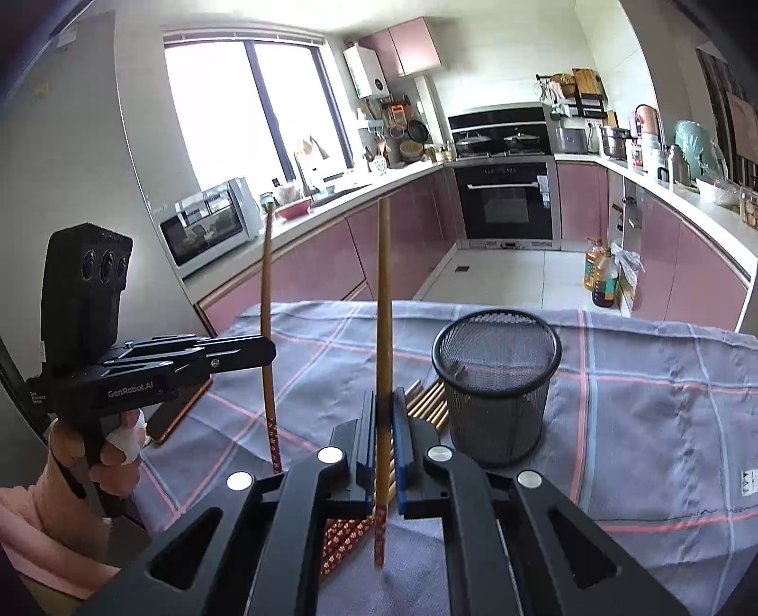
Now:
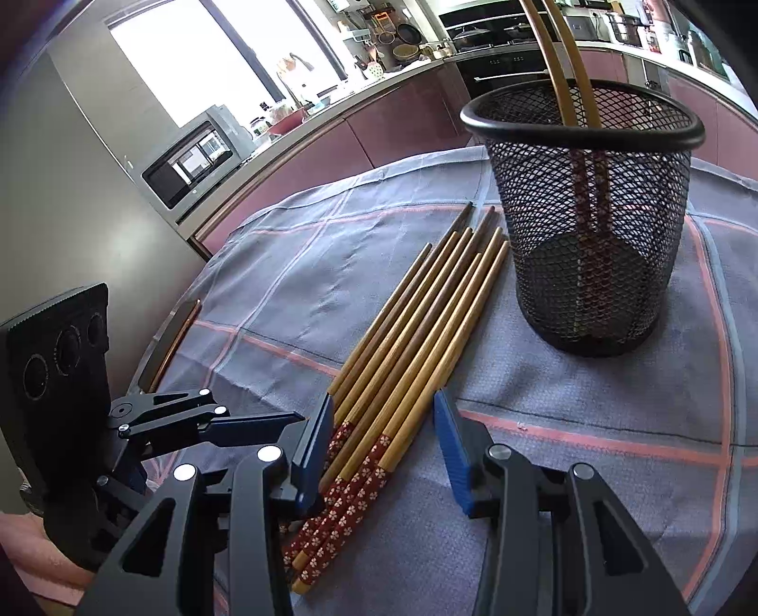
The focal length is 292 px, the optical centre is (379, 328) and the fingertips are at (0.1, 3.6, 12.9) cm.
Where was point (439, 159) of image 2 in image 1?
[420, 312]
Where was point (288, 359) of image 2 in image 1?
[302, 447]
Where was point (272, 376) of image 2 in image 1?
[288, 456]
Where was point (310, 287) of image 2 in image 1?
[316, 398]
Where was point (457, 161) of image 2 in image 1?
[432, 317]
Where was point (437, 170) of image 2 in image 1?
[417, 322]
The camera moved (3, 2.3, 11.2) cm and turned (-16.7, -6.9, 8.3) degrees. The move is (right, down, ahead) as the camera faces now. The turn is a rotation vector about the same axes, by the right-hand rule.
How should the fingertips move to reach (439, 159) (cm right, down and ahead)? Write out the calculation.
In image 1: (420, 312)
Lens distortion: too large to triangulate
Depth by eye ≈ 25.2 cm
Right of the camera ≈ 6.0 cm
Down from the camera ≈ -16.8 cm
From the fingertips = (right, down, depth) - fingertips = (6.0, -16.8, 25.2) - (0.1, 3.6, 12.9) = (5.9, -20.4, 12.3) cm
Would closing now pinch that exact spot? no
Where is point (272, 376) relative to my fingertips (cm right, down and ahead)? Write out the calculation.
In image 1: (288, 456)
Lens distortion: significant, but it mostly cancels in the depth
Corrected for the turn = (288, 456) rotated by (16.7, 6.9, -8.3) degrees = (343, 370)
Parallax in x = 343 - 272 = 71 px
Pixels from centre = 343 - 379 = -36 px
Depth = (focal length · move right - pixels from centre · move ahead) / parallax = (292 · 3 - (-36) · 11.2) / 71 = (876 - (-403.2)) / 71 = 1279.2 / 71 = 18.0 cm
Right of the camera ≈ -7.0 cm
Down from the camera ≈ 3.1 cm
From the fingertips = (right, down, depth) - fingertips = (-7.0, 3.1, 18.0) - (0.1, 3.6, 12.9) = (-7.1, -0.5, 5.1) cm
Would closing now pinch that exact spot? no
